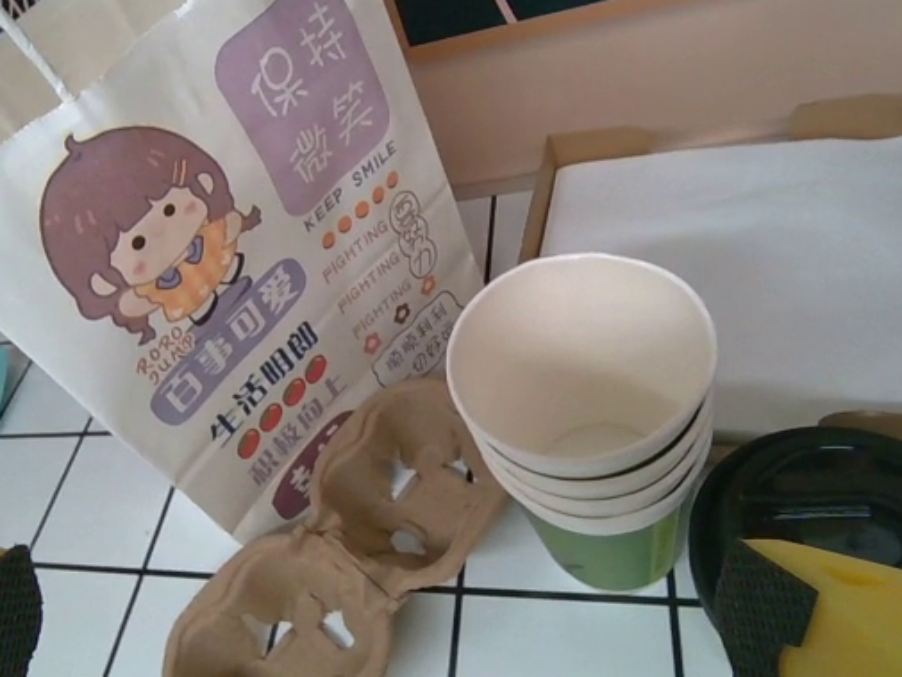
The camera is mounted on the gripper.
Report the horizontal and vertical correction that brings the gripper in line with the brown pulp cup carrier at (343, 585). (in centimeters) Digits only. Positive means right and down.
[-1.1, 19.7]
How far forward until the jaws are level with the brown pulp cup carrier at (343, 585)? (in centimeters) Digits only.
18.5
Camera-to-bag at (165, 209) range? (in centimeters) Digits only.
26.1
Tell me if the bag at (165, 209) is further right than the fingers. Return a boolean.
false
